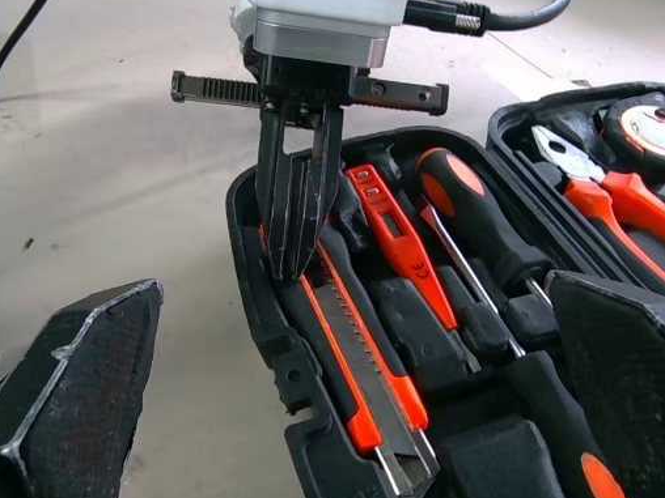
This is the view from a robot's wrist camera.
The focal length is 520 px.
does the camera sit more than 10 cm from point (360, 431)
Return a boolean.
true

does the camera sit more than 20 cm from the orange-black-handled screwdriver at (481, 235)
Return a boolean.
true

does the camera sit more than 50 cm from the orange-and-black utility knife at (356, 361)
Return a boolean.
false

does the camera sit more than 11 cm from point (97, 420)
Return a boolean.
false

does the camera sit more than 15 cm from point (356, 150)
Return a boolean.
true

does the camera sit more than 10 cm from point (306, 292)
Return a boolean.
true

